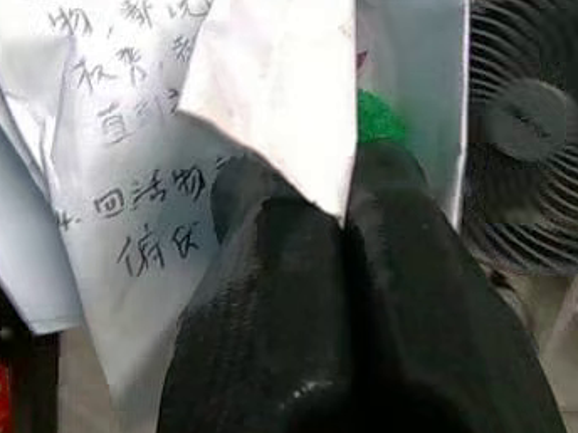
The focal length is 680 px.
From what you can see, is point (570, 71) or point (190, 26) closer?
point (190, 26)

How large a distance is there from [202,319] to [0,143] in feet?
0.181

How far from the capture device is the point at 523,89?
1.630ft

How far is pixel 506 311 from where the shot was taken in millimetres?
66

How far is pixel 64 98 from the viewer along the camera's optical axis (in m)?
0.098

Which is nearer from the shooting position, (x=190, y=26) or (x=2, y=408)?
(x=190, y=26)

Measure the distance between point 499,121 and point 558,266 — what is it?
4.70 inches

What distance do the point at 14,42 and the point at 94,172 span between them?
0.072ft

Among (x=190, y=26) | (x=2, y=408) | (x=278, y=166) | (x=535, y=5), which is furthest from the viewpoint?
(x=2, y=408)

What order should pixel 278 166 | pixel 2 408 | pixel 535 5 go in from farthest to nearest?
pixel 2 408, pixel 535 5, pixel 278 166

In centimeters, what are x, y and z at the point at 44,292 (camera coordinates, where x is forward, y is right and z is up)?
(9.9, -3.5, -1.1)

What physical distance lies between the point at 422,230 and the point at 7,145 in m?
0.066

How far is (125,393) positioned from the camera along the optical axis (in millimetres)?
97

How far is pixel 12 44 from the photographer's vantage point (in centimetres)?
9.5

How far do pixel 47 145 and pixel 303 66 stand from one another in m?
0.039

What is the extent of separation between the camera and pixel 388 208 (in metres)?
0.073

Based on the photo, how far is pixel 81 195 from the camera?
0.098 m

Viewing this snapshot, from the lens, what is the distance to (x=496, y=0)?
1.604 feet

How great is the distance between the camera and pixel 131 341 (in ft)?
0.324

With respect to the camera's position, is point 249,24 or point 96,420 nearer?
point 249,24

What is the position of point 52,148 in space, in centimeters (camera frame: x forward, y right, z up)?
(9.6, -3.4, 1.0)

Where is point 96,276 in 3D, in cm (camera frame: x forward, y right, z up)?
(9.7, -2.7, -0.8)
